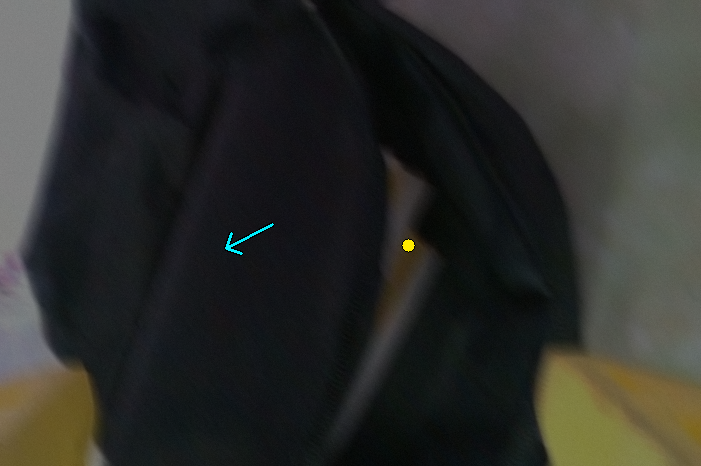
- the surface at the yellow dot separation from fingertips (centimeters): 16.7
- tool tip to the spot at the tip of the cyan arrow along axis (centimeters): 10.6
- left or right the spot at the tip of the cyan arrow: left
